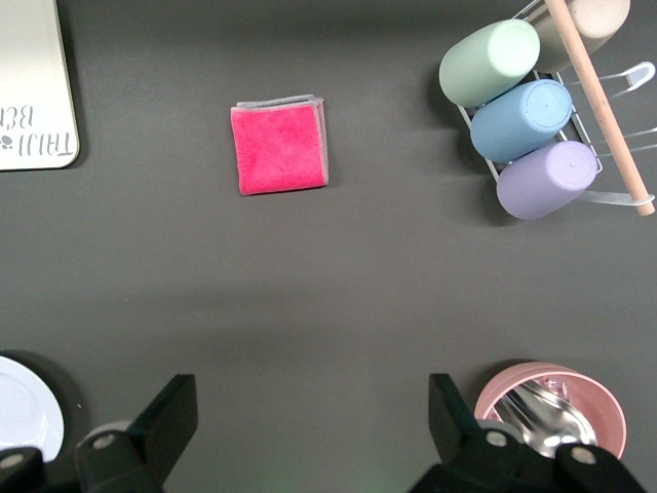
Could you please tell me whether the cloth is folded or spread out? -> It is neatly folded.
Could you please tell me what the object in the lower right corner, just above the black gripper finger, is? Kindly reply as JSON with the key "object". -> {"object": "pink bowl with a shiny metal item inside"}
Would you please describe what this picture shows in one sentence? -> A robot gripper is above a grey surface that holds a rack of pastel cups, a pink cloth, a pink bowl with something metallic in it, and two white items at the left edge.
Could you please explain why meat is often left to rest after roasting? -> Resting lets the juices settle back through the meat, so less is lost when it is carved.
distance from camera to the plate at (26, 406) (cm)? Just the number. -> 62.3
